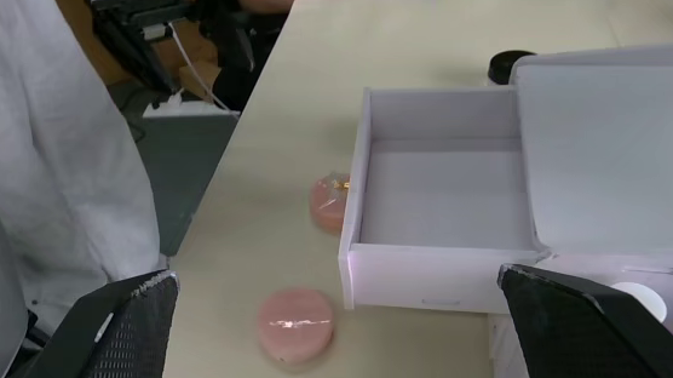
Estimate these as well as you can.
### The round pink makeup sponge seen at <297, 316> less wide than 79 millimetres?
yes

### How far away from the viewer does the round pink makeup sponge seen at <297, 316> sit? Roughly is fine.
335 millimetres

